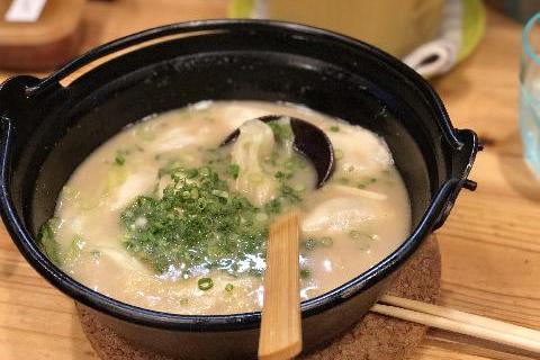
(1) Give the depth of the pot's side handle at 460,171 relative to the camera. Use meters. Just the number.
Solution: 0.407
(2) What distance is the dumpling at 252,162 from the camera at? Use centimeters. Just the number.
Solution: 48.9
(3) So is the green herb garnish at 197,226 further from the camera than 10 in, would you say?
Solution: yep
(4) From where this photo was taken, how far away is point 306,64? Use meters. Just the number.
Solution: 0.513
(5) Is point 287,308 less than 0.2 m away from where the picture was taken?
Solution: nope
